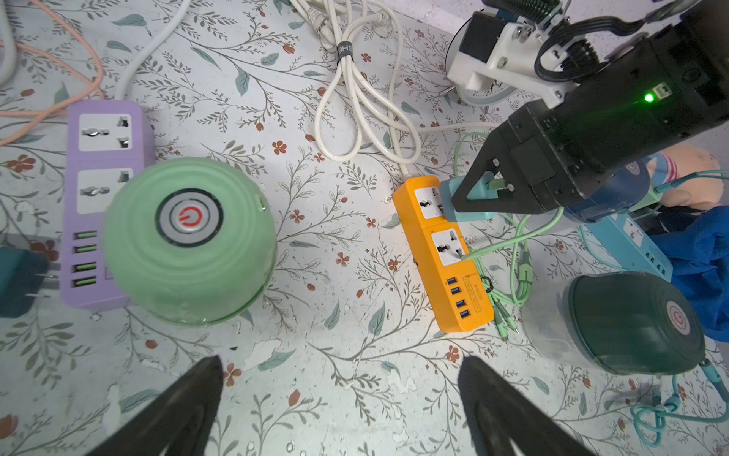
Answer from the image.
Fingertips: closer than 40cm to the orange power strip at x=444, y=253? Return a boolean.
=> True
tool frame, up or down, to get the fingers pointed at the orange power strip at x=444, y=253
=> Down
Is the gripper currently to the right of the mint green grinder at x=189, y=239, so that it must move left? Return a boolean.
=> True
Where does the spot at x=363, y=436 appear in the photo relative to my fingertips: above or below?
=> Below
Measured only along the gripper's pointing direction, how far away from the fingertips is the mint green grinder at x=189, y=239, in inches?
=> Approx. 1.7in
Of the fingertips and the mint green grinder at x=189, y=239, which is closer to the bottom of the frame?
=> The fingertips
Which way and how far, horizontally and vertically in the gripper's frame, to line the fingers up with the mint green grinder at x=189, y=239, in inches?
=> 2.9in left, then 1.1in up
